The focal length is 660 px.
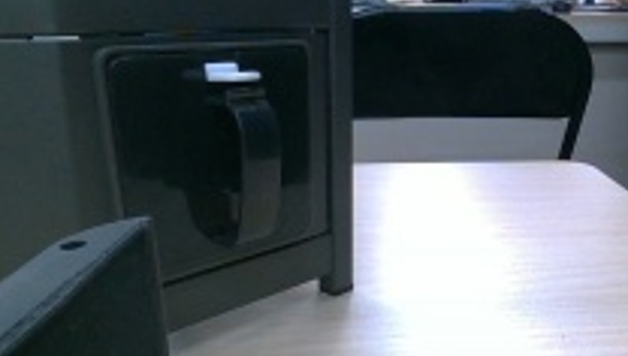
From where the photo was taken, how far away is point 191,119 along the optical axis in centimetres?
15.6

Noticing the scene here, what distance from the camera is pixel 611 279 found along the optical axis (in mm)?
205

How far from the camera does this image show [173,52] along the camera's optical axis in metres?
0.153

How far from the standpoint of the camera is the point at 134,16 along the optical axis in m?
0.149

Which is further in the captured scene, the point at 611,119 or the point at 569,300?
the point at 611,119

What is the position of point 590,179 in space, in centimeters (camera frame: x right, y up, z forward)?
(14.8, -0.1, 33.5)

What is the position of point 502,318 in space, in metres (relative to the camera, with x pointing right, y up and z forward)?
(0.054, -0.040, 0.182)

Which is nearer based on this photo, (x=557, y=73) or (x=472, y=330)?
(x=472, y=330)

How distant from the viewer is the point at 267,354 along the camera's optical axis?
0.170 metres

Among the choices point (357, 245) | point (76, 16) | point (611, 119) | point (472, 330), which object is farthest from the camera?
point (611, 119)

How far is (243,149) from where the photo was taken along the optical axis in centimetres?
14.6

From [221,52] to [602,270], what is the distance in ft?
0.475

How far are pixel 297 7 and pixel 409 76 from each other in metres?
0.747

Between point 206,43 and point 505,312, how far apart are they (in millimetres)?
110

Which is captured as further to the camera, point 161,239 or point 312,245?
point 312,245

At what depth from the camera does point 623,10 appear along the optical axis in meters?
1.543

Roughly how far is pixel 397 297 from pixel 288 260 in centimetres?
3.8

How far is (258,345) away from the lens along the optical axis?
175 millimetres

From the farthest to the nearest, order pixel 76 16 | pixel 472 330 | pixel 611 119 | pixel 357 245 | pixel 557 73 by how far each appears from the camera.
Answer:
pixel 611 119
pixel 557 73
pixel 357 245
pixel 472 330
pixel 76 16

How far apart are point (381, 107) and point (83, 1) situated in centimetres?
79.8

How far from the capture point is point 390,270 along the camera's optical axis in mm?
223

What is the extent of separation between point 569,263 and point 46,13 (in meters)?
0.175

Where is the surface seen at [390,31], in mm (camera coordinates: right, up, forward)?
(107, 198, 895)
